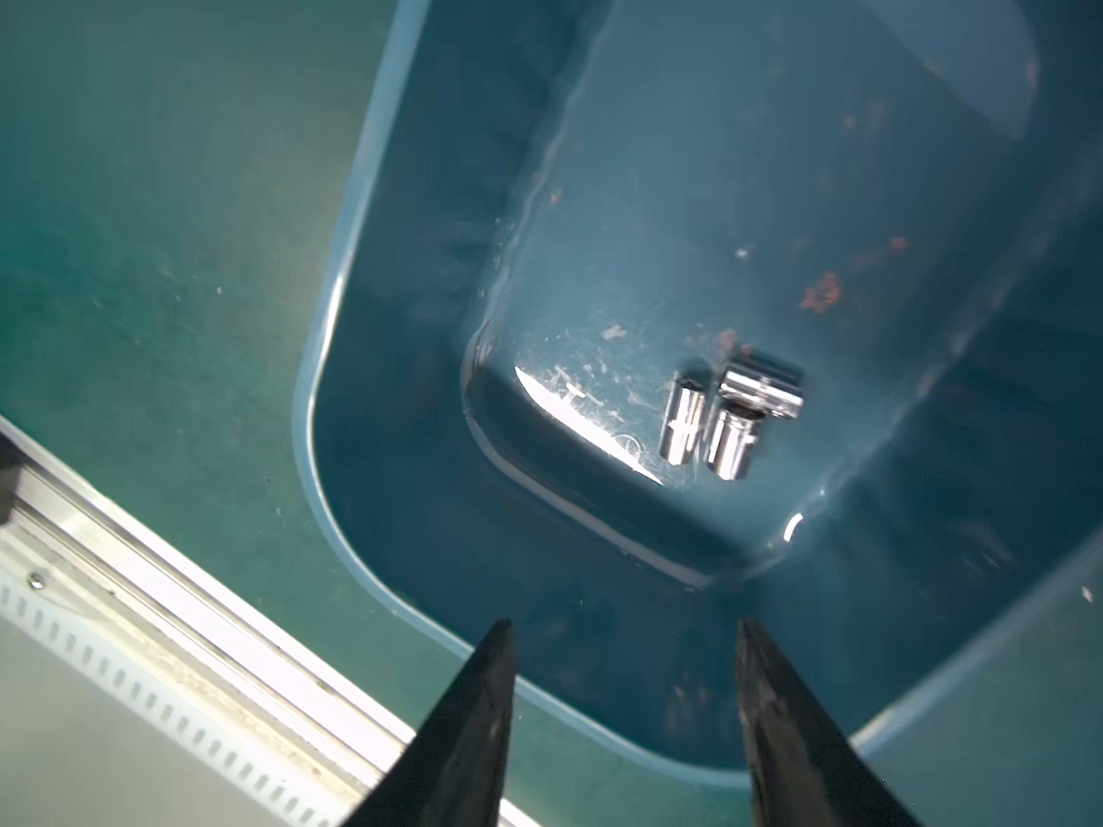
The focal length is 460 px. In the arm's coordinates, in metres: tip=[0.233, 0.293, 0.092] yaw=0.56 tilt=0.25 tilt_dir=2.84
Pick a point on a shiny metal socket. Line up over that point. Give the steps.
Shiny metal socket: pixel (681, 426)
Going straight down, the gripper lands at: (651, 481)
Gap right in the picture: about 0.010 m
Gap up in the picture: about 0.023 m
Picture right, in the arm's axes = (cos(yaw), sin(yaw)) = (cos(0.56), sin(0.56)) = (0.847, 0.531)
Picture up, in the arm's axes = (-sin(yaw), cos(yaw)) = (-0.531, 0.847)
Move = gap right * picture right + gap up * picture up = 0.010 * (0.847, 0.531) + 0.023 * (-0.531, 0.847) = (-0.004, 0.025) m
New position = tip + move = (0.233, 0.293) + (-0.004, 0.025) = (0.229, 0.318) m
Length of the move = sqrt((-0.004)^2 + 0.025^2) = 0.025 m
Lined up to begin with (within 0.02 m)? 0.025 >= 0.02, so no
